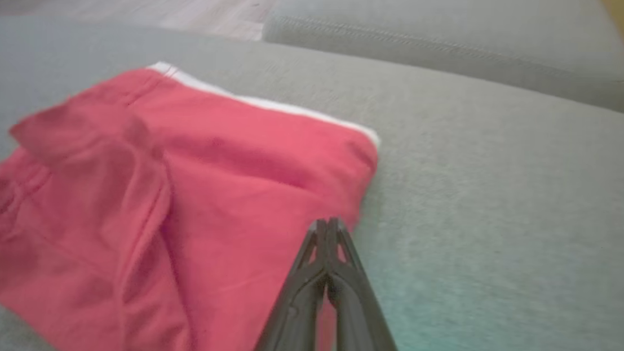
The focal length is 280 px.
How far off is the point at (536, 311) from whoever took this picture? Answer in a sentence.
The distance between the lens and the point at (536, 311) is 12.1 centimetres.
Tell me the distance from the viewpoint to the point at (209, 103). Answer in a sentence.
From the lens, the point at (209, 103) is about 16.6 centimetres away.
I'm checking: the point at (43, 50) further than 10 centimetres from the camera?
yes
